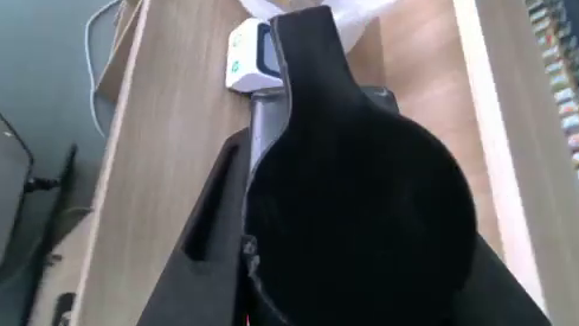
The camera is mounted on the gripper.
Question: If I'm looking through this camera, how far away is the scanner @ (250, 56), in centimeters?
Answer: 51.2

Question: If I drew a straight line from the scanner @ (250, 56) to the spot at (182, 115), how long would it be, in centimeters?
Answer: 11.9

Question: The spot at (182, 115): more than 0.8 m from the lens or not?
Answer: no

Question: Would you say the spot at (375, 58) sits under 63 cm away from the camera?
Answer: no

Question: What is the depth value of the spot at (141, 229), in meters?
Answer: 0.407

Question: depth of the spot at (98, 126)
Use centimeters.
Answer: 112.9

